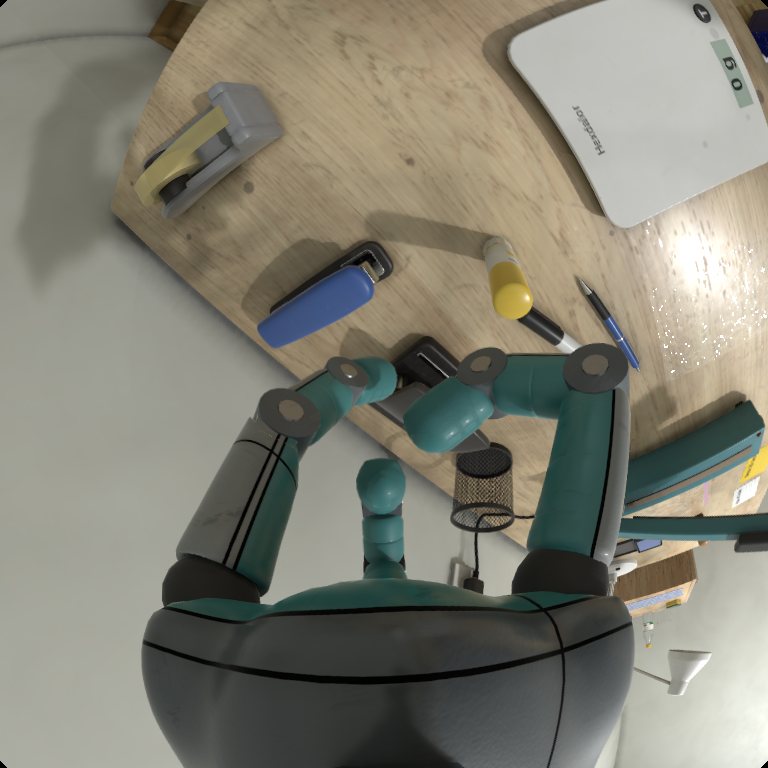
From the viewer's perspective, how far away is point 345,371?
11.0cm

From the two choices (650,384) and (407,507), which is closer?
(650,384)

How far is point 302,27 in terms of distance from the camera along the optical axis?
136 mm

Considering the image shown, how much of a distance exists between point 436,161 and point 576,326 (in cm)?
19.8

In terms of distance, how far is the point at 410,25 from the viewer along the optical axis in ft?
0.426

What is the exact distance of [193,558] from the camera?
0.045 m

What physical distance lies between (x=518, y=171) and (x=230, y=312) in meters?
0.333

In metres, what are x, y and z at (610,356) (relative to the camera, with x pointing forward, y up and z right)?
(0.066, 0.007, 0.056)

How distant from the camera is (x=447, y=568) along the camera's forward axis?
45.9 cm

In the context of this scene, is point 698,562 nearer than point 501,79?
No

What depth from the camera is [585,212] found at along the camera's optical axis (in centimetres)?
20.2

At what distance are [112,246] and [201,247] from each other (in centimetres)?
13.5

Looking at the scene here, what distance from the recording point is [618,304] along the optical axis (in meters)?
0.246

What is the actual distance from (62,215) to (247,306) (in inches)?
11.79

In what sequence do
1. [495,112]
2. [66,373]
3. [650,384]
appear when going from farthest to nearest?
[650,384] > [66,373] > [495,112]

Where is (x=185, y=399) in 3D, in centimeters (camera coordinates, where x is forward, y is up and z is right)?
(29.2, -1.6, -20.5)

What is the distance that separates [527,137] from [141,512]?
438 mm

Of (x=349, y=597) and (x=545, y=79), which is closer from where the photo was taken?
(x=349, y=597)

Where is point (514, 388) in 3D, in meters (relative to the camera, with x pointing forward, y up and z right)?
(0.082, -0.001, 0.035)

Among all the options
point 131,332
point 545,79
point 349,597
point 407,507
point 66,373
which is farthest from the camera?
point 407,507

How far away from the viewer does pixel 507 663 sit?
2.1 centimetres

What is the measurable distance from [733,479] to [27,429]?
3.465ft

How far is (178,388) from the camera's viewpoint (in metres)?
0.291
